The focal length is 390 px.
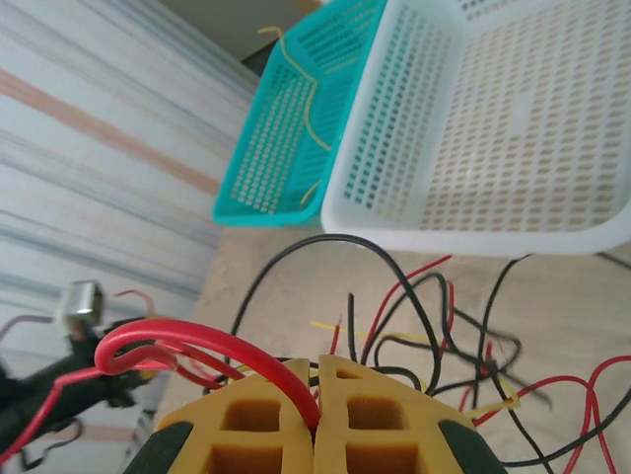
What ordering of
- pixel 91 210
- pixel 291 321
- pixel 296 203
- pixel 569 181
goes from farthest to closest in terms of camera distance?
pixel 91 210, pixel 296 203, pixel 291 321, pixel 569 181

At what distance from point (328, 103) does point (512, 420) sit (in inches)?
21.00

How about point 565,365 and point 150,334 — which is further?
point 565,365

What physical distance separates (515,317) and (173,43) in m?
0.79

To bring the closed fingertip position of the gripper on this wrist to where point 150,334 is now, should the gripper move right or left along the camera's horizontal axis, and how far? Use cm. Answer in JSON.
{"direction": "left", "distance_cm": 3.0}

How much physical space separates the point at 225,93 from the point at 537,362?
2.564 ft

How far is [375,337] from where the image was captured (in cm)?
41.9

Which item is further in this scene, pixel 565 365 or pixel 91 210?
pixel 91 210

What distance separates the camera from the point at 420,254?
417 millimetres

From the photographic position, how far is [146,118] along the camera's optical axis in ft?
2.48

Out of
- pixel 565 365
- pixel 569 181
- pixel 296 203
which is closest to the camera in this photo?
pixel 565 365

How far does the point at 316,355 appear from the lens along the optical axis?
474 millimetres

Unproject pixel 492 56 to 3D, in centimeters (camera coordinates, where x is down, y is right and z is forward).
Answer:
(-19.9, 20.1, 43.3)

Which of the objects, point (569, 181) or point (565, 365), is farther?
point (569, 181)

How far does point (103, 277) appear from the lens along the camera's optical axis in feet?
2.37

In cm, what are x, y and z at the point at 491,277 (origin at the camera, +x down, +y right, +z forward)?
(3.9, 16.1, 35.0)

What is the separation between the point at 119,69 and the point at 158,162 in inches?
7.09

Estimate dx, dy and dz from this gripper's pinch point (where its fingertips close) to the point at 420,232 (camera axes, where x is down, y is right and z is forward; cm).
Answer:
(-3.5, 8.1, 20.2)

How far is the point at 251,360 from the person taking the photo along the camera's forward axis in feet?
0.21

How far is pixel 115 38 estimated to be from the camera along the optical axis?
71.2 cm

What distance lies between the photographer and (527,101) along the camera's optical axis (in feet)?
1.25

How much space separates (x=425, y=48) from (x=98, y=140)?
585 millimetres

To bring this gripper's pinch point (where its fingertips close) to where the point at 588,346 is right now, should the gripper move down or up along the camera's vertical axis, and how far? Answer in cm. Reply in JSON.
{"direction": "down", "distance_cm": 4.7}

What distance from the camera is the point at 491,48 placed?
0.44 m

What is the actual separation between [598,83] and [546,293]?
19.0cm

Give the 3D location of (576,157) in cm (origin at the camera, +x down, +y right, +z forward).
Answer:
(-6.5, 22.3, 32.6)

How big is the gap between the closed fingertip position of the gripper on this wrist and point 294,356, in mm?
429
